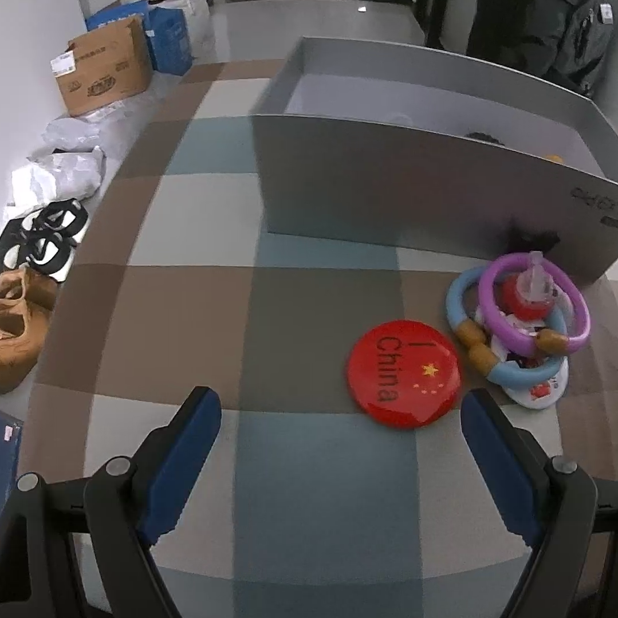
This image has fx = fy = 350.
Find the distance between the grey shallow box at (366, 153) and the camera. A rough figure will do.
0.12 m
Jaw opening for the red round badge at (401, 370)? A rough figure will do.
0.04 m
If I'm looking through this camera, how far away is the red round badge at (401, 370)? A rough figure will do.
0.13 m
